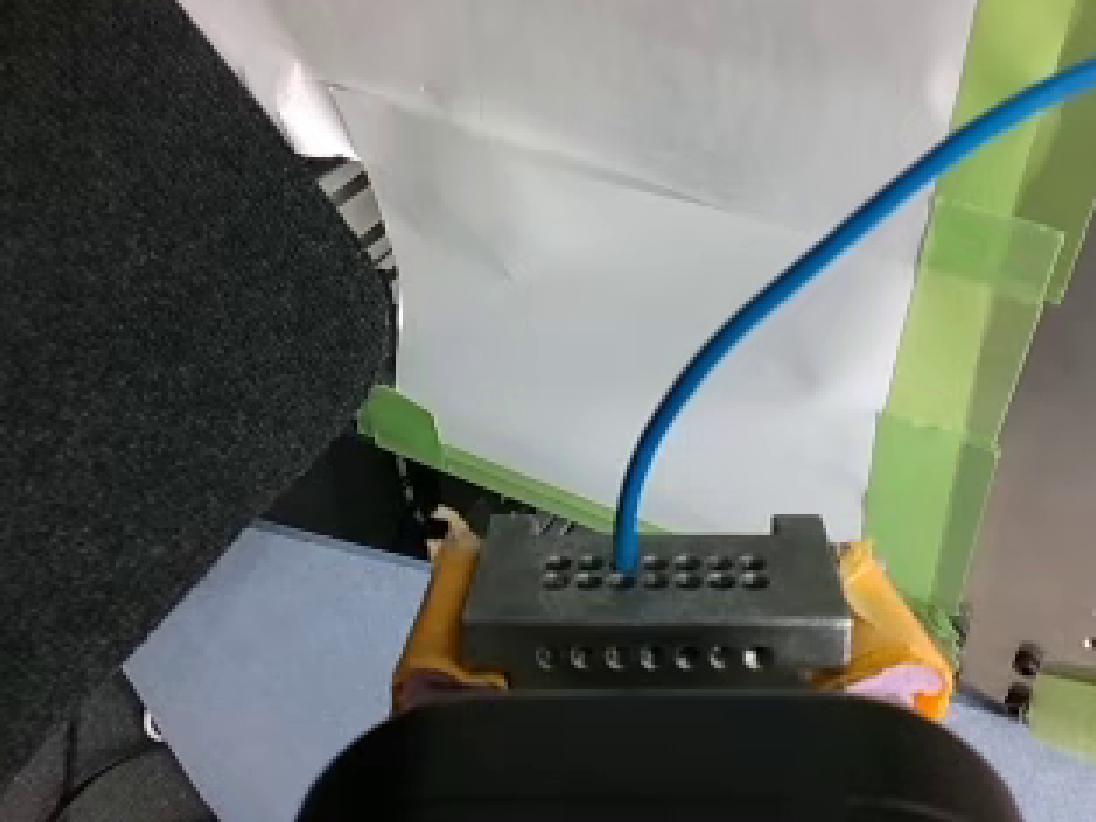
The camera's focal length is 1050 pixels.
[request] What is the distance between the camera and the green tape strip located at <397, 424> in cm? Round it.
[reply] 58 cm
